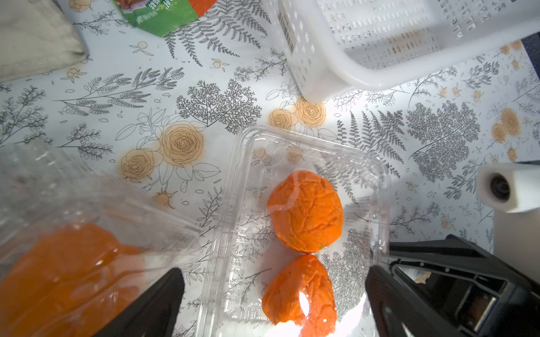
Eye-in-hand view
Suppose a toy car drives from the white basket at x=368, y=45 straight to the photo's right side. Does it have to cross the middle of the photo?
Options: yes | no
Answer: no
Suppose you trimmed away the right half of the picture. Would most of the white basket at x=368, y=45 remain?
Options: yes | no
Answer: no
